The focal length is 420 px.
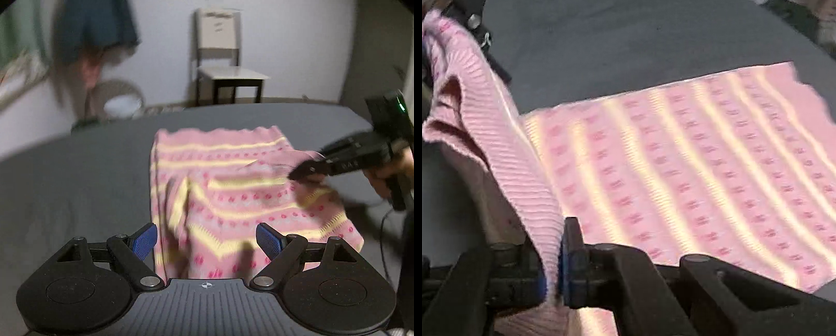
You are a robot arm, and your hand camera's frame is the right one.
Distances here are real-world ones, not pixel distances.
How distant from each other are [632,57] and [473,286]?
0.422 meters

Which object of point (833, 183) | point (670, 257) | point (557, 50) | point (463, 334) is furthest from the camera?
point (557, 50)

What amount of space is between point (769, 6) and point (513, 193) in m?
1.281

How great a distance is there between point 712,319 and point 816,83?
0.513 metres

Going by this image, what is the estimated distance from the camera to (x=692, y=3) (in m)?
0.588

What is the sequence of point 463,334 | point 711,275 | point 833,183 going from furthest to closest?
point 833,183, point 711,275, point 463,334

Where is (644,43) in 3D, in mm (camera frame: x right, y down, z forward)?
(21, -149, 493)

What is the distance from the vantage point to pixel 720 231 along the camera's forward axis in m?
0.303

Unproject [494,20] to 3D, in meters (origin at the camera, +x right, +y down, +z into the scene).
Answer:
(-0.162, -0.182, 0.473)

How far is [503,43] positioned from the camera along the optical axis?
0.444 metres

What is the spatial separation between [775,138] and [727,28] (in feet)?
0.793

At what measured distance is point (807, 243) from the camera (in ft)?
1.010

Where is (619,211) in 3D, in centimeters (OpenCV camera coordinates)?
(-0.7, 3.1, 30.0)

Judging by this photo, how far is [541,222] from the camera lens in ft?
0.390

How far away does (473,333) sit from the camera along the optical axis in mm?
60

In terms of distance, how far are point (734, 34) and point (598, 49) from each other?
0.676ft

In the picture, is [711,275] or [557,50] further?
[557,50]

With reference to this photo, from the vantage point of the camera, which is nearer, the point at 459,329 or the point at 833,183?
the point at 459,329

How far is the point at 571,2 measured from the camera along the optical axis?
20.83 inches

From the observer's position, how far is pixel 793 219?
0.323 meters

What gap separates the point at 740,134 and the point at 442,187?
26.3 cm

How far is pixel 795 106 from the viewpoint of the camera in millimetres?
421
